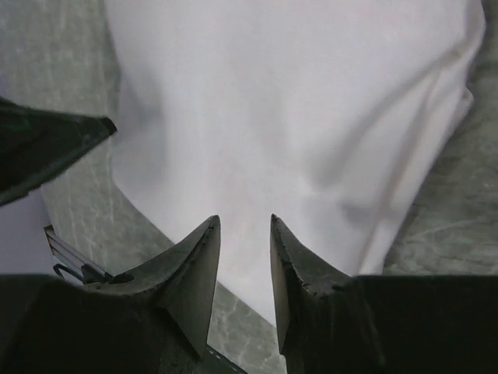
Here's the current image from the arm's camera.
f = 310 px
Along the gripper's pointing direction, the white cloth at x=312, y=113 lies ahead of the fingertips by 6cm.
Relative to my fingers, the white cloth is on my right.
